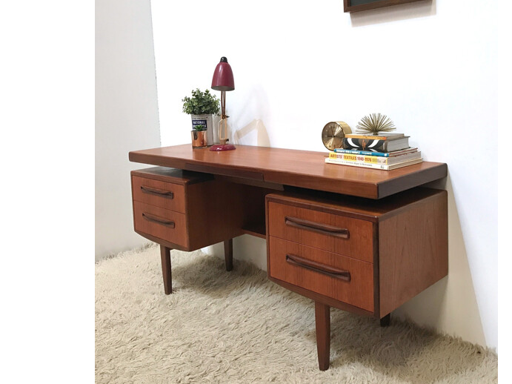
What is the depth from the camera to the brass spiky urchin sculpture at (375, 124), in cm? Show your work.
Edge pixels: (355, 127), (392, 120)
True span across the view ≈ 14.5 cm
Span in pixels = √((392 - 355)² + (127 - 120)²) = 38 px
Focal length ≈ 450 px
Distance = focal length × true span / span in pixels = 450 × 14.5 / 38 = 171.7 cm
